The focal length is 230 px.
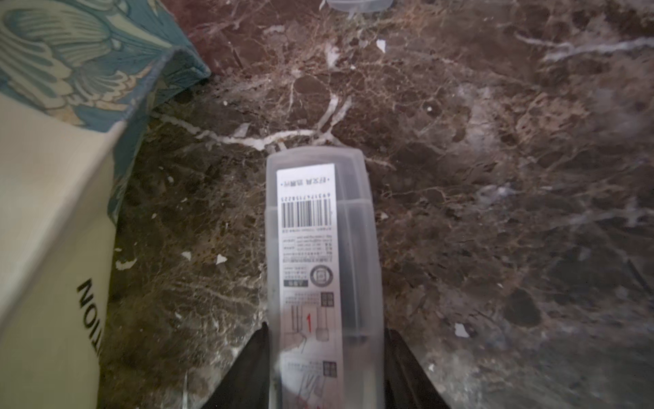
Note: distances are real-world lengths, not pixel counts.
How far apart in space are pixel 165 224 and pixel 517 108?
230 mm

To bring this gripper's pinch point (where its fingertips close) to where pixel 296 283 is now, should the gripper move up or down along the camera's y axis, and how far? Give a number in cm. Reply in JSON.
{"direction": "up", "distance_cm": 2.5}

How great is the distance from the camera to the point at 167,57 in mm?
132

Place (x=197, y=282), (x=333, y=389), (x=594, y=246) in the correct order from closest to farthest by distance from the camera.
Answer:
1. (x=333, y=389)
2. (x=594, y=246)
3. (x=197, y=282)

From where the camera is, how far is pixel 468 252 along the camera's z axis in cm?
12.1

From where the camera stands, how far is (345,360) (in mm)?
80

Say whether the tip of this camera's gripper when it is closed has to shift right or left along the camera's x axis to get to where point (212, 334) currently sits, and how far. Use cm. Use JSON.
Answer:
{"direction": "left", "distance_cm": 7.5}

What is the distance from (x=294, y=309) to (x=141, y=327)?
15.5cm

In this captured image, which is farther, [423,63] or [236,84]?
[236,84]

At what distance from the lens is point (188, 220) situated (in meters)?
0.164

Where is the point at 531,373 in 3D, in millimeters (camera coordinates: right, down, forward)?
(101, 74, 111)

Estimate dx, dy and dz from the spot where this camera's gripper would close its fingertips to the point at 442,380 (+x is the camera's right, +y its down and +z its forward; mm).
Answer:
(62, 33, 25)

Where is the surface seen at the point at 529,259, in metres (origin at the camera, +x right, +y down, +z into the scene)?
(0.103, 0.023, 0.114)

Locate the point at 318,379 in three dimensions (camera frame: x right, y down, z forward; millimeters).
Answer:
(-2, 55, 80)

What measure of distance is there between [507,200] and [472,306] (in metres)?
0.054

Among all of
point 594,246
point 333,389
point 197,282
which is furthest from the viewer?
point 197,282

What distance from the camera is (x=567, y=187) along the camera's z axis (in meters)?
0.112

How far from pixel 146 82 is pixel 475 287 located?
0.654 feet

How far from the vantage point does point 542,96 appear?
0.382ft

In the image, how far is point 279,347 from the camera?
3.35 inches

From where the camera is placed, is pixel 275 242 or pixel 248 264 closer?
pixel 275 242

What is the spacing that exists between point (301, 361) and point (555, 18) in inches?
7.61

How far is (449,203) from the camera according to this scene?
0.124 meters

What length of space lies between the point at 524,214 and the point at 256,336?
0.137 meters

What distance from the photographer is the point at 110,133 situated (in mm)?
103

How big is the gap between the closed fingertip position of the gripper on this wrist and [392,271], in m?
0.054

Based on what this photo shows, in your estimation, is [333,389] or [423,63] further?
[423,63]
